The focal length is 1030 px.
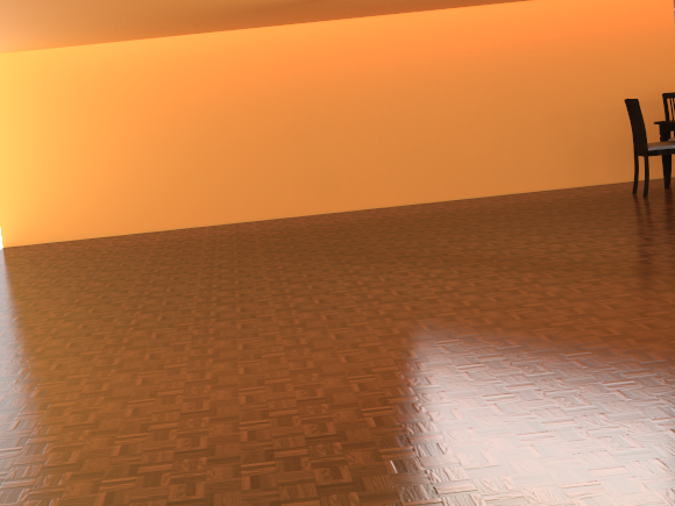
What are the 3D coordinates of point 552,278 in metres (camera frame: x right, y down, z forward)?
(1.13, 0.13, 5.57)

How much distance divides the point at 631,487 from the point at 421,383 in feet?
3.90

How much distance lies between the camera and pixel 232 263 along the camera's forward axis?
279 inches

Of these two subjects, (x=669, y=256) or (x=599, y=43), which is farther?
(x=599, y=43)

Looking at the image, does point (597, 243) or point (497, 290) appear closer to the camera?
point (497, 290)

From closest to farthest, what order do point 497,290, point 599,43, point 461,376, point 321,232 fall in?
point 461,376, point 497,290, point 321,232, point 599,43

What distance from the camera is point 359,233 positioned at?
8005 mm

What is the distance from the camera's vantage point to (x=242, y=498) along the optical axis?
288 centimetres

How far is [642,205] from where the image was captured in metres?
8.08

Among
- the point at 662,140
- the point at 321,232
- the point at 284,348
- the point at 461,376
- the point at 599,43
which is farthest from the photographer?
the point at 599,43

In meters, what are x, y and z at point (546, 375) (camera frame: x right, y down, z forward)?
(0.75, 0.44, 3.82)

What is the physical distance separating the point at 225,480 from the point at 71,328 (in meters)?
2.60

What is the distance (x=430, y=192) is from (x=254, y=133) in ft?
5.61

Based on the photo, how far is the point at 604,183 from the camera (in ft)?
32.0

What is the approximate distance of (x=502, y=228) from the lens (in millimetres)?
7551

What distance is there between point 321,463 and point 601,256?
3421 mm

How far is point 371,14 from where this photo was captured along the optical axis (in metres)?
8.66

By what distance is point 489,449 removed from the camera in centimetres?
311

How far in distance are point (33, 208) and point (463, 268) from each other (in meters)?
4.71

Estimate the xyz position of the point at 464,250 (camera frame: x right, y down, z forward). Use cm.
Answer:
(82, -2, 673)

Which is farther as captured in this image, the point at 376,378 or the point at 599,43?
the point at 599,43

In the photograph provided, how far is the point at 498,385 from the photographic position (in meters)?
3.74

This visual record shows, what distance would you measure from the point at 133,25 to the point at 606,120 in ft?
15.3
